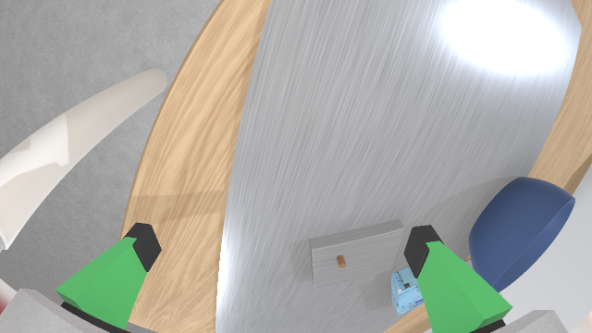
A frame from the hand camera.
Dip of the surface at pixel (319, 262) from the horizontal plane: 0 deg
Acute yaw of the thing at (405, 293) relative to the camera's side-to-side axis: 70 deg
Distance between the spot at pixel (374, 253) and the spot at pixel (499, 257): 12.3 cm
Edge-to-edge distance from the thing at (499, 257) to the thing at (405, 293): 5.4 cm
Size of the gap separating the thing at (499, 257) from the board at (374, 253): 9.7 cm
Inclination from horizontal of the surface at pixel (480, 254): 74 deg
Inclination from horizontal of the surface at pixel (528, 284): 90 deg
